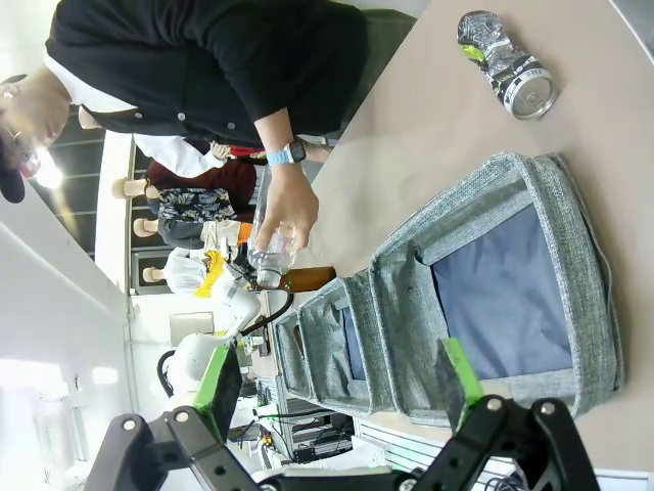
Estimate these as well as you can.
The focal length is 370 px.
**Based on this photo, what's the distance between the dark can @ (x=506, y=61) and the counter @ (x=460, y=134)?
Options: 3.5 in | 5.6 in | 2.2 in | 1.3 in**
5.6 in

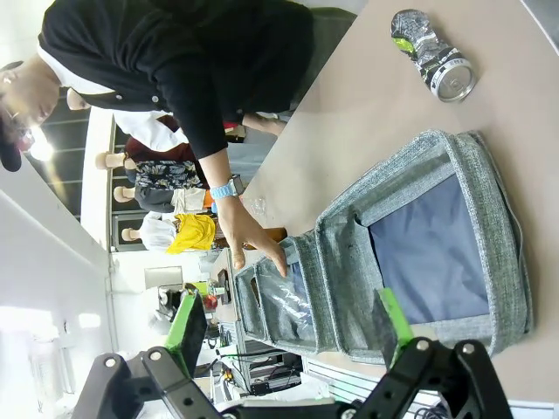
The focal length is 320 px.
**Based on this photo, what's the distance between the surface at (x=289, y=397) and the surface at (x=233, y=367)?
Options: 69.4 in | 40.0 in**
69.4 in

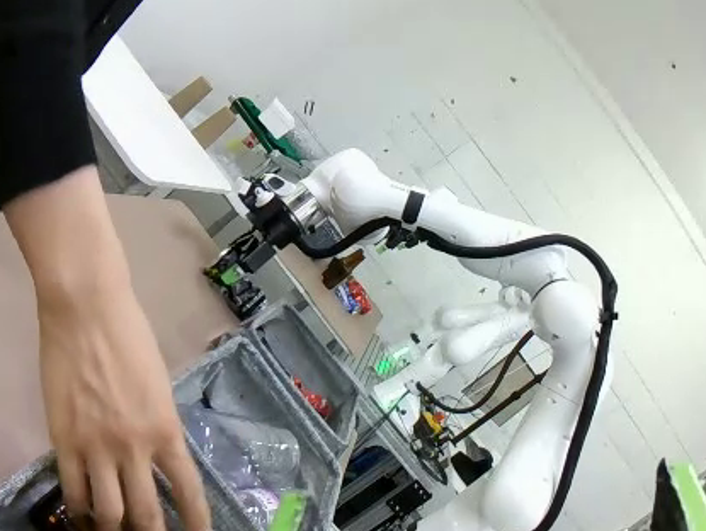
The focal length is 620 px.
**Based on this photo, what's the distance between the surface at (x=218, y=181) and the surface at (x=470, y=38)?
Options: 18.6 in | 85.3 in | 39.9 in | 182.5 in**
85.3 in

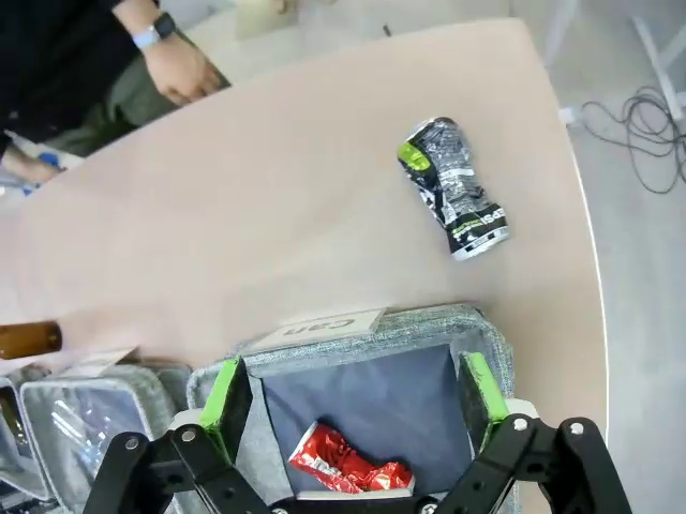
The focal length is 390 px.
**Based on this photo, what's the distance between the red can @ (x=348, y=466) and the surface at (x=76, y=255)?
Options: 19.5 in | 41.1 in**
19.5 in

